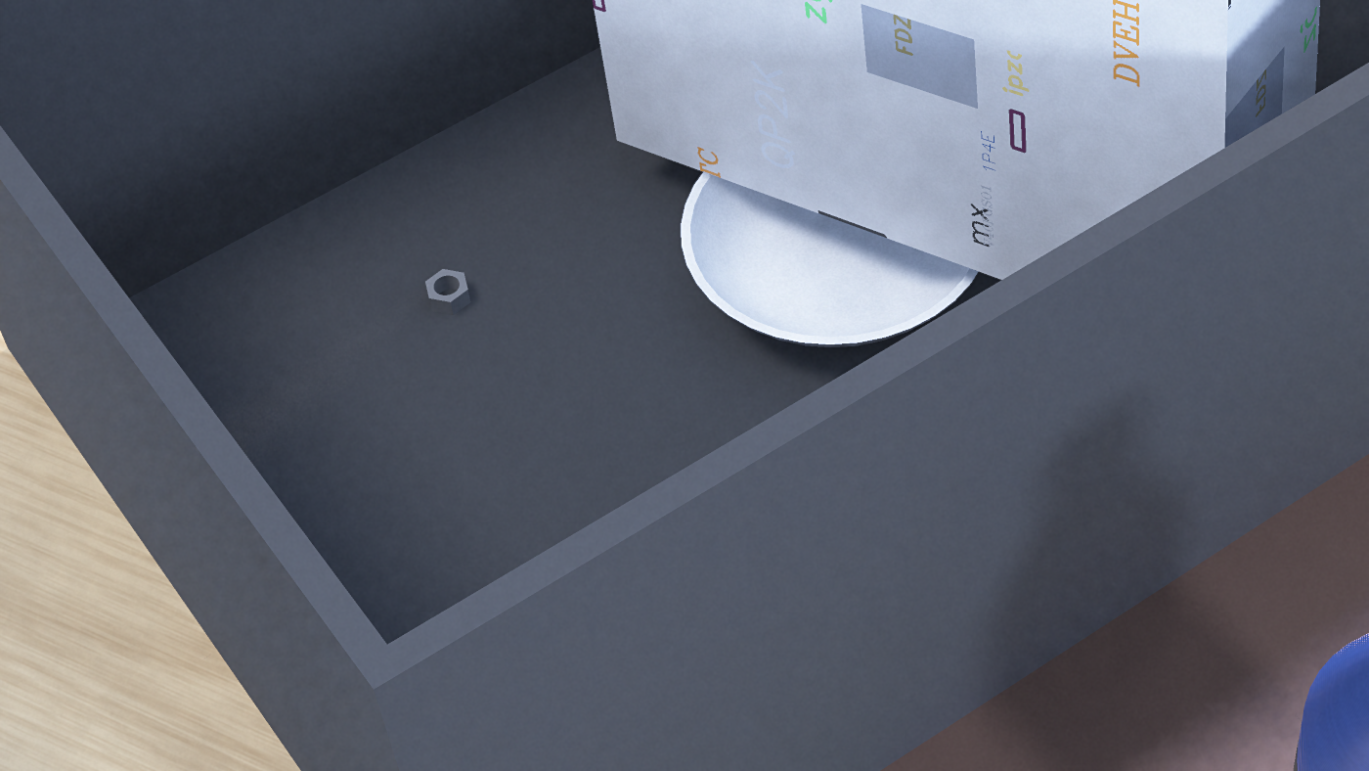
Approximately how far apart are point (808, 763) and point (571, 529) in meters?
0.125

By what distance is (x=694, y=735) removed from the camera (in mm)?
706

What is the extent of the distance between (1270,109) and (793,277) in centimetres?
18.0

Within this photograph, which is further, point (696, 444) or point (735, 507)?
point (696, 444)

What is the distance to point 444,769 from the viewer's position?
25.51 inches

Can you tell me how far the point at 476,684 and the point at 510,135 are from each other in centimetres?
34.9

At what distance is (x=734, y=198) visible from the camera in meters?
0.903

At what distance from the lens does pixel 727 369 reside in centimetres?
87.4

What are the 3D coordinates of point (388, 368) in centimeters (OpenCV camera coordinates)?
(-9.4, -0.5, 88.6)

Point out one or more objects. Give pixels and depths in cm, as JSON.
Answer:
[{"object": "nut", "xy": [444, 284], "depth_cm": 90.2}]

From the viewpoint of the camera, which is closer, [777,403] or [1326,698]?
[1326,698]

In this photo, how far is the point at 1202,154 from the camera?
0.758 metres

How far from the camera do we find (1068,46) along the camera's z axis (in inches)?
30.00

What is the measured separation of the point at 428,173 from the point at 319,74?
0.058 meters

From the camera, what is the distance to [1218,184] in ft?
2.238

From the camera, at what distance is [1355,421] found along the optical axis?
815 mm

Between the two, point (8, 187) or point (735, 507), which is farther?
point (8, 187)

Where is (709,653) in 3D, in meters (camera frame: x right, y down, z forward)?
(0.006, 0.066, 0.684)
